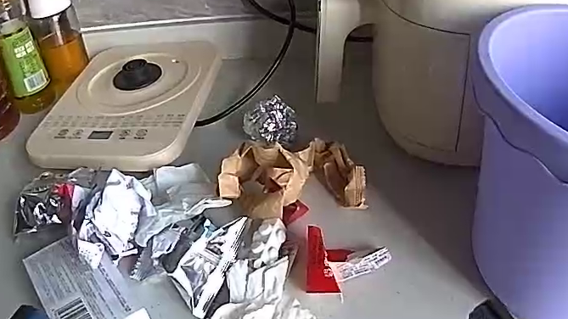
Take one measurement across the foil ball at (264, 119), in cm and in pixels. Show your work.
Actual size ~ 4.8 cm
Opposite edges: (244, 117), (296, 123)
Apparent size = sqrt((296 - 244)**2 + (123 - 117)**2) = 52 px
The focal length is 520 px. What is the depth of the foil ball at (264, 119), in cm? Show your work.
Distance = focal length * actual size / apparent size = 520 * 4.8 / 52 = 48.0 cm
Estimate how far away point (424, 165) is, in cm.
44.9
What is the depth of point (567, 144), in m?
0.21
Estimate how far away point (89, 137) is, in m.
0.49
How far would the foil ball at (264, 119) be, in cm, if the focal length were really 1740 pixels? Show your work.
Distance = focal length * actual size / apparent size = 1740 * 4.8 / 52 = 160.6 cm
